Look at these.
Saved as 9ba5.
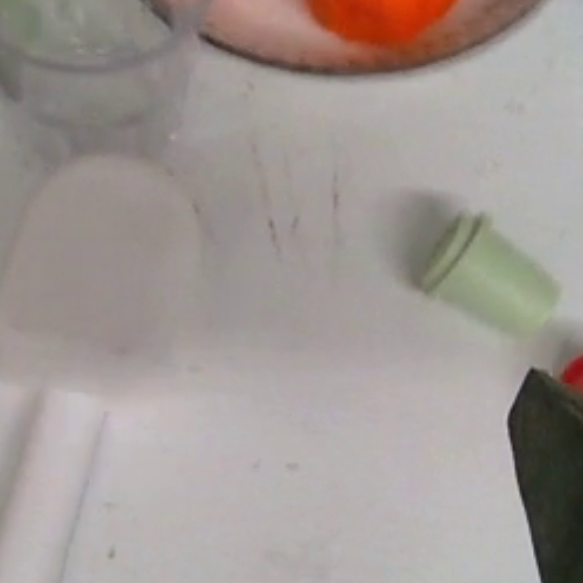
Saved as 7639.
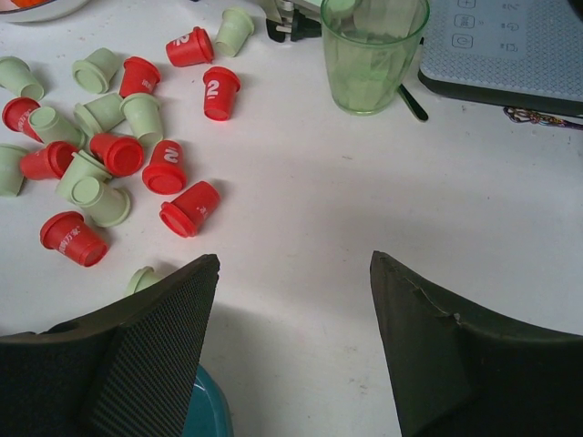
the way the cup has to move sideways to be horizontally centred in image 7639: right.
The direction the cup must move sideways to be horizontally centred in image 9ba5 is left.
